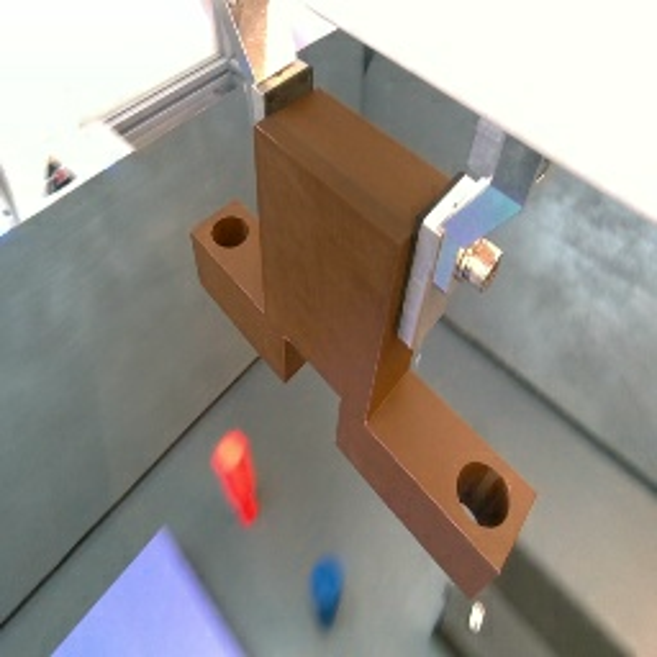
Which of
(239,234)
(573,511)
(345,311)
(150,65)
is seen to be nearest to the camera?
(345,311)

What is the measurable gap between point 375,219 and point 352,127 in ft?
0.126

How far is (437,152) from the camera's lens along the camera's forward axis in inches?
19.91

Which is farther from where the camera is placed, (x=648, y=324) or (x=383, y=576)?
(x=648, y=324)

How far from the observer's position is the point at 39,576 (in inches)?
14.02

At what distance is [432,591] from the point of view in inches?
14.08

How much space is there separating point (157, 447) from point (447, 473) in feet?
1.102

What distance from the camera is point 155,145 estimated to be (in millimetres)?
407

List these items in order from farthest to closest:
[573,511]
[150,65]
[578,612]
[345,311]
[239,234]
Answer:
[150,65]
[573,511]
[578,612]
[239,234]
[345,311]

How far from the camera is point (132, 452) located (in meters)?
0.398

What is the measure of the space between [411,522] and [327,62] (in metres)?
0.476

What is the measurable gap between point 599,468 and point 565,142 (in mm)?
444

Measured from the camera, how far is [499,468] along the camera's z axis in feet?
0.530

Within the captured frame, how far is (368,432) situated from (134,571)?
9.89 inches

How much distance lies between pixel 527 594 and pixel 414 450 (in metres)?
0.256

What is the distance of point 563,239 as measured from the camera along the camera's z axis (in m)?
0.436

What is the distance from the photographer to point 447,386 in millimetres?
460

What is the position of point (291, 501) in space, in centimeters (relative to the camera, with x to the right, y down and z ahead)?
(-2.9, 12.7, 39.9)

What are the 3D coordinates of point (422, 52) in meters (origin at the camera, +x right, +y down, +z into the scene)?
(0.019, -0.040, 0.076)

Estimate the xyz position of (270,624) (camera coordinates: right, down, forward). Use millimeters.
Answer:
(-43, 191, 346)

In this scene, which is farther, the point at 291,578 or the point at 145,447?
the point at 145,447

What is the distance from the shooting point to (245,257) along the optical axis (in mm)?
213

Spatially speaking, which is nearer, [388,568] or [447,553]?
[447,553]
